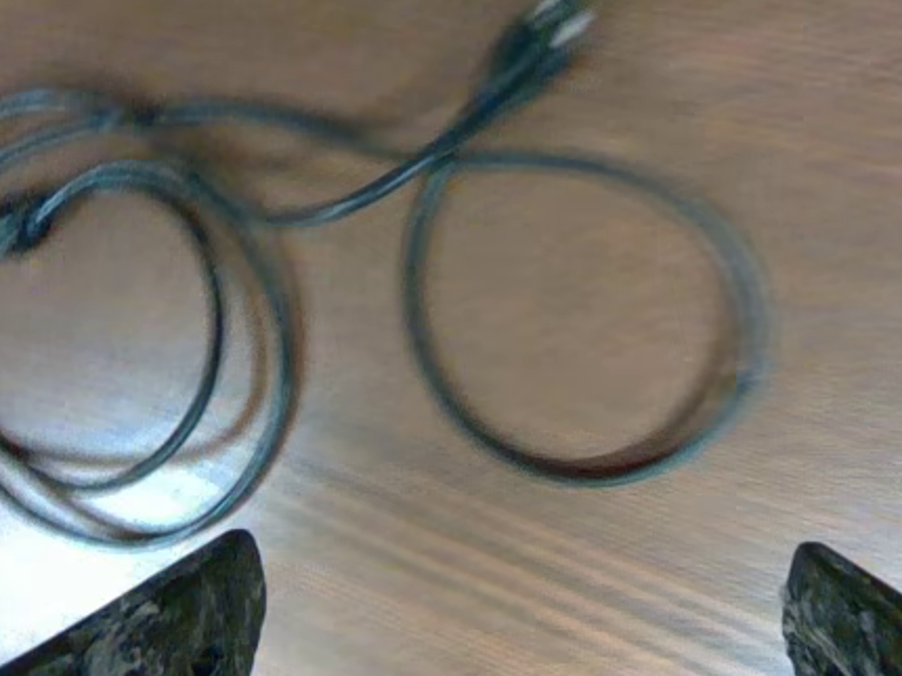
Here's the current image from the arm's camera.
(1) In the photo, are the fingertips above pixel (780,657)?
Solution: Yes.
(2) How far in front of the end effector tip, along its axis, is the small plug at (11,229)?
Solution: 9.0 in more.
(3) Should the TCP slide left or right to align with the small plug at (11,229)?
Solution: I'm going with left.
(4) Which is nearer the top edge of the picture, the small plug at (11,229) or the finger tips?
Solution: The small plug at (11,229) is nearer the top of the picture than the finger tips.
